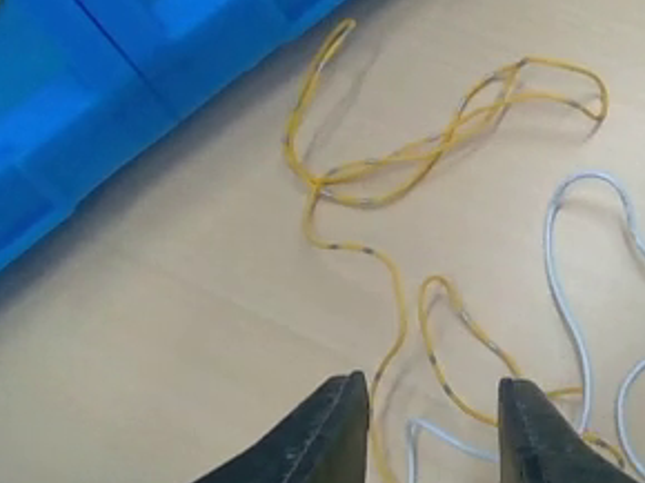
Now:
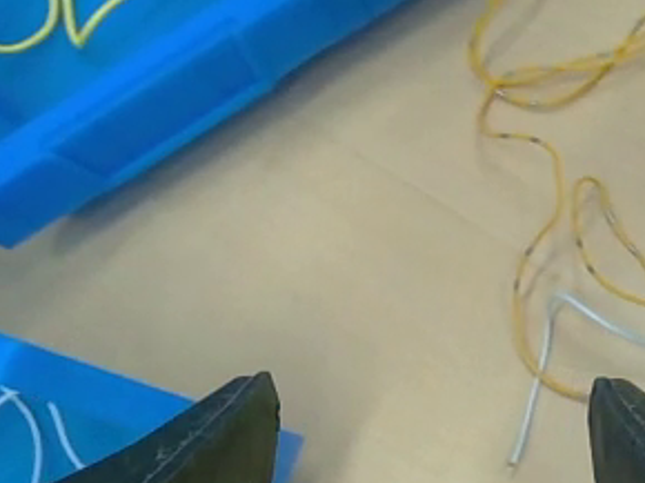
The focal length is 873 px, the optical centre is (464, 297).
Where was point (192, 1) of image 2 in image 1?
out of view
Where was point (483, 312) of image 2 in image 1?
hidden
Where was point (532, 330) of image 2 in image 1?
[395, 455]
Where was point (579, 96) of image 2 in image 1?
[413, 187]
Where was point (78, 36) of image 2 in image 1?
out of view
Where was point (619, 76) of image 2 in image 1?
[453, 161]
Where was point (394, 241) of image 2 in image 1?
[230, 372]
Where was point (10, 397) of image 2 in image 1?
out of view
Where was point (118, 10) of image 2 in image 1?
out of view
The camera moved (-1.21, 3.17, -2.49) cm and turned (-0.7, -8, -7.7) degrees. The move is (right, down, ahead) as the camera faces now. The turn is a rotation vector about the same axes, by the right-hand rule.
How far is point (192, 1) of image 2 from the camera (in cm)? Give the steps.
In image 1: out of view, so can't triangulate
Depth by eye ≈ 34.0 cm
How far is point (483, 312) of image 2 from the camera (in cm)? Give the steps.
In image 1: hidden, so can't triangulate
Depth by eye ≈ 28.6 cm
